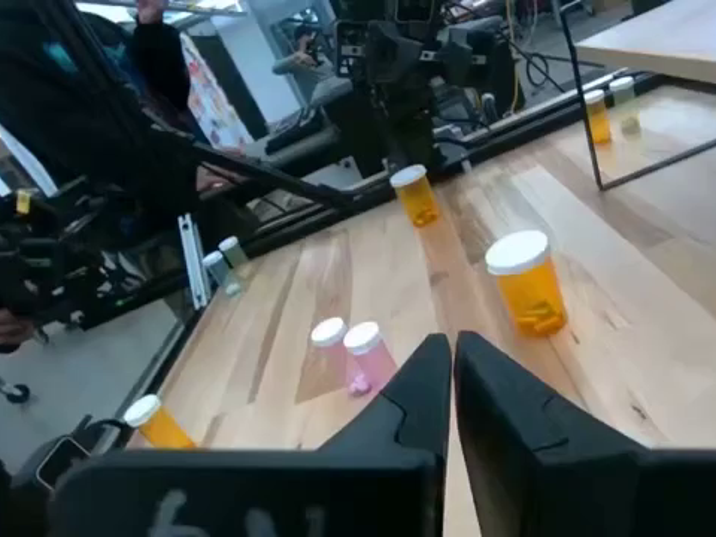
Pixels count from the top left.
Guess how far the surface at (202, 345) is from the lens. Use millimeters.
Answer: ~537 millimeters
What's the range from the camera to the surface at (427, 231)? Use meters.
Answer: ~0.524 meters
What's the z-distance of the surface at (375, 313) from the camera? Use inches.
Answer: ~17.1 inches
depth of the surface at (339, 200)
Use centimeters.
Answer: ~69.8 centimeters
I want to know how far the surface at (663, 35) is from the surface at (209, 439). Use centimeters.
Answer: ~45.0 centimeters
